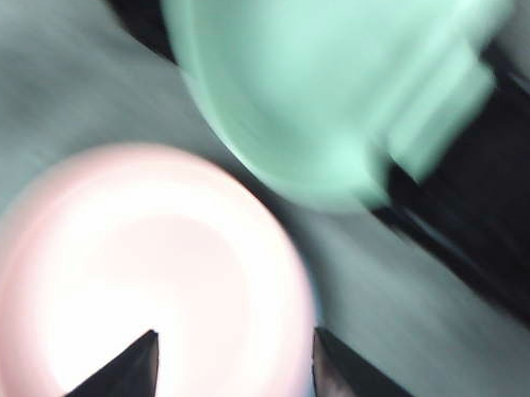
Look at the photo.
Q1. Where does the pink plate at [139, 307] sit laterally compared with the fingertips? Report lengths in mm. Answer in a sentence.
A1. For the fingers to line up with the pink plate at [139, 307], the hand should shift 61 mm to the left.

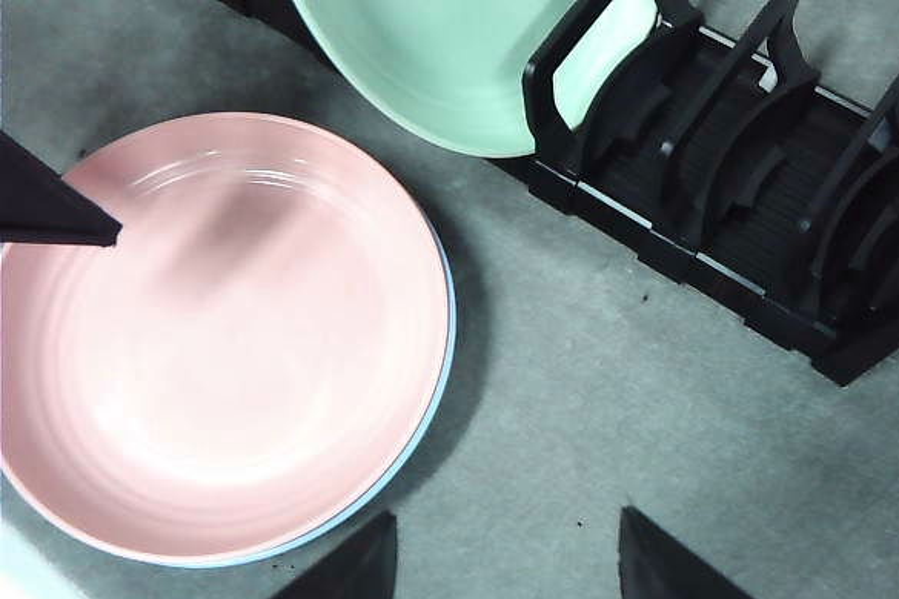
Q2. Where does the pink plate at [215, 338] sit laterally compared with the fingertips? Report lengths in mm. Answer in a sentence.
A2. For the fingers to line up with the pink plate at [215, 338], the hand should shift 134 mm to the left.

